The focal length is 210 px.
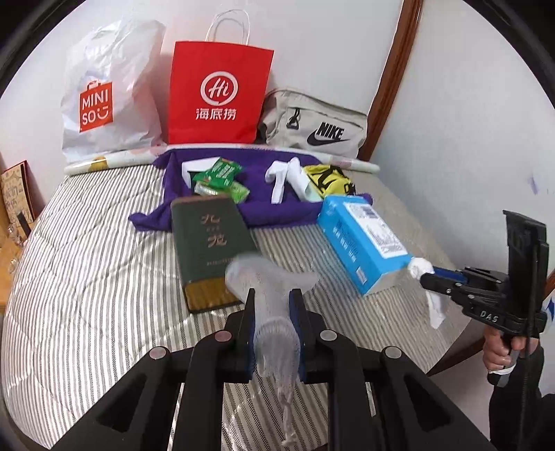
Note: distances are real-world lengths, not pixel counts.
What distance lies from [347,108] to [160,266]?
2.070ft

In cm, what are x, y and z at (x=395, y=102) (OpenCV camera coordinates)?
(46.9, -53.7, 59.3)

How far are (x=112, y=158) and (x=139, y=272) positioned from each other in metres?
0.296

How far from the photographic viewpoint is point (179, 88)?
34.5 centimetres

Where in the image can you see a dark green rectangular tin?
[207,250]

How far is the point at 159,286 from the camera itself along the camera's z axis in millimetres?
215

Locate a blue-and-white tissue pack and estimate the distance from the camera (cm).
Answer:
[360, 239], 26.6 cm

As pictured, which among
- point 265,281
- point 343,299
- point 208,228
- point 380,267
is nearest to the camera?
point 265,281

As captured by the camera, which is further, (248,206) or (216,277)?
(248,206)

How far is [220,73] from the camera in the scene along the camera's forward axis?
352 millimetres

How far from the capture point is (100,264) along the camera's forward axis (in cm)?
20.8

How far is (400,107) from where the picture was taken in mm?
581

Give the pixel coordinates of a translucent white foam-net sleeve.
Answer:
(267, 277)

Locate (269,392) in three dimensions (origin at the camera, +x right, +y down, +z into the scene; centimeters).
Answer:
(-0.4, 14.3, 16.5)

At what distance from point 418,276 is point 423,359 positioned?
140 millimetres

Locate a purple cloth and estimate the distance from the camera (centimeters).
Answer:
(256, 205), 29.7 centimeters

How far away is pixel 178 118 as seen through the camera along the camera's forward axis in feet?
1.312

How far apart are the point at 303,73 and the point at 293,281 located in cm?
66.0

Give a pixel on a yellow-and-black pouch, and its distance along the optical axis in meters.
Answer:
[330,180], 0.394 meters

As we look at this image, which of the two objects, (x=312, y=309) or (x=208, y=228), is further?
(x=312, y=309)

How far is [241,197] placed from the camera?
0.316 m

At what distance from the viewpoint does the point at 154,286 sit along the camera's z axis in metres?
0.214
